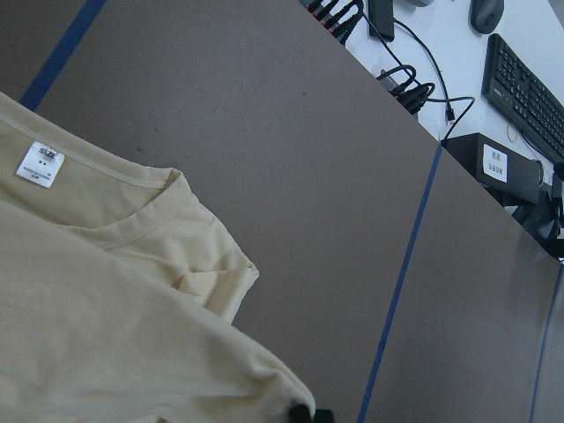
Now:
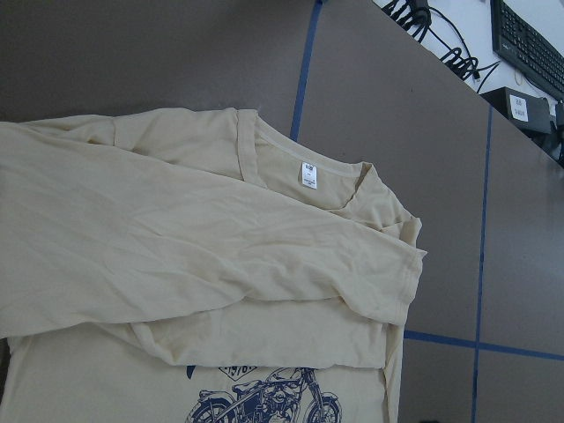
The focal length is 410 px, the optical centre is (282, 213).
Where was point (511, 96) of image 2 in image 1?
[486, 146]
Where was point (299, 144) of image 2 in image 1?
[38, 114]
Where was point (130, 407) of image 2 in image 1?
out of view
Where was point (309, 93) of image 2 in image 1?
[84, 45]
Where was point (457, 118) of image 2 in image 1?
[378, 148]
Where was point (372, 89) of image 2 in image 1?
[222, 71]
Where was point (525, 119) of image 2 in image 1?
[503, 178]
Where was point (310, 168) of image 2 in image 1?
[49, 155]
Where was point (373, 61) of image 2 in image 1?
[235, 34]
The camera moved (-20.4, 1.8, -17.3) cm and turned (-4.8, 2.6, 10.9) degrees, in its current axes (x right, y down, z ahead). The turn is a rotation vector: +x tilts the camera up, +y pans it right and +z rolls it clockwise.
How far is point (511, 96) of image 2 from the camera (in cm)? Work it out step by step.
In image 1: (486, 146)
Lens distortion: small
Corrected for the turn = (486, 146) rotated by (4.8, -2.6, -10.9) degrees = (448, 76)
Shift in x = 448 - 511 = -63 px
Pixels from centre = 448 - 282 = 166 px
Depth = (focal length · move right - pixels from centre · move ahead) / shift = (410 · (-20.4) - 166 · (-17.3)) / (-63) = (-8364 - (-2871.8)) / (-63) = -5492.2 / (-63) = 87.2 cm
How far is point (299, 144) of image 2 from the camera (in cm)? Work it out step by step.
In image 1: (38, 114)
Lens distortion: small
Corrected for the turn = (38, 114) rotated by (4.8, -2.6, -10.9) degrees = (-12, 126)
Shift in x = -12 - 299 = -311 px
Pixels from centre = -12 - 282 = -294 px
Depth = (focal length · move right - pixels from centre · move ahead) / shift = (410 · (-20.4) - (-294) · (-17.3)) / (-311) = (-8364 - 5086.2) / (-311) = -13450.2 / (-311) = 43.2 cm
